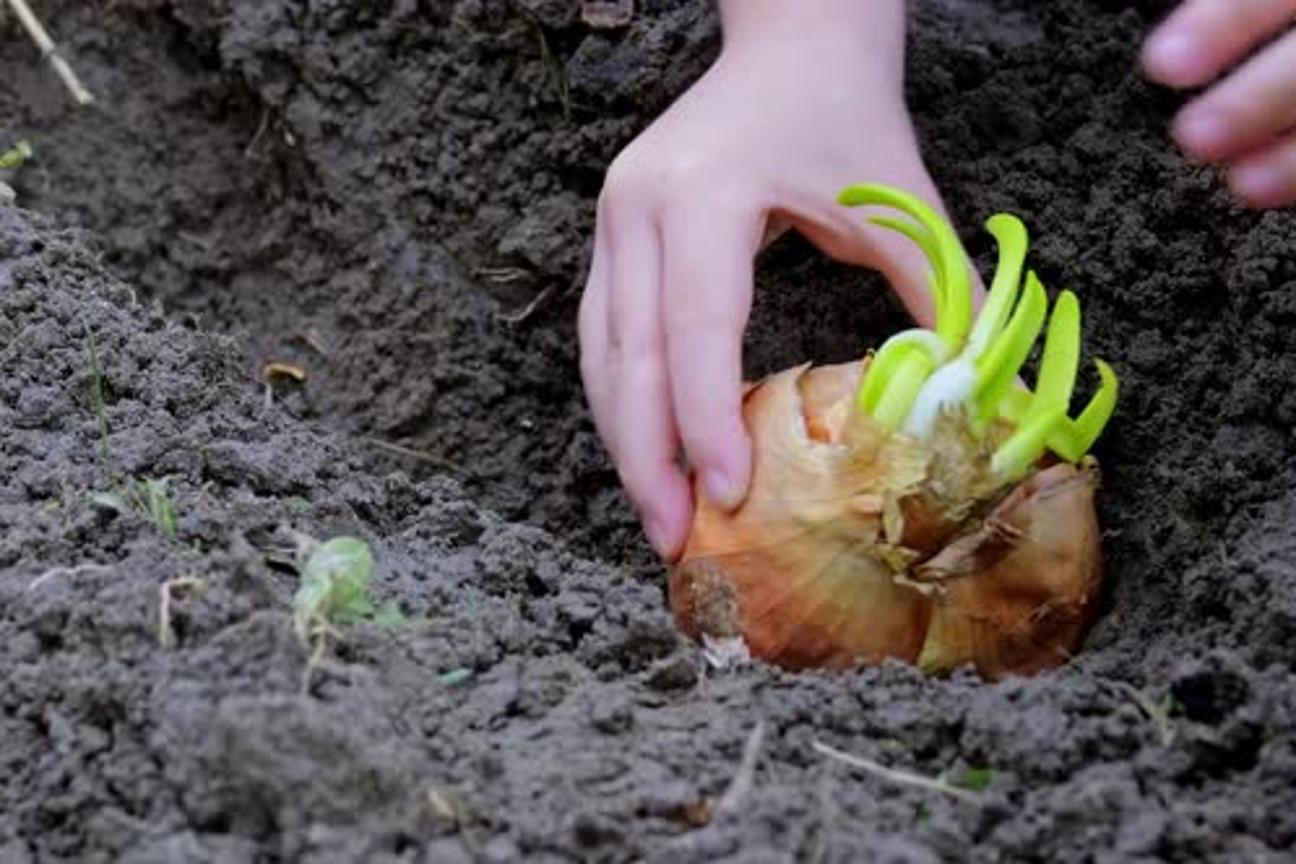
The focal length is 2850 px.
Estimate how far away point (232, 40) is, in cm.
79.2
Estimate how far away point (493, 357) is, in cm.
75.9
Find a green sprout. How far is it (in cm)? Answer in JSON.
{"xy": [982, 347], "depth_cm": 59.6}
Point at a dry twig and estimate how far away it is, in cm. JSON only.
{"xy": [893, 774], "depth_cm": 52.1}
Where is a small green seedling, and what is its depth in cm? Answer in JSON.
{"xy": [334, 594], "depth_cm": 54.3}
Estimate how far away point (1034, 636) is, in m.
0.606
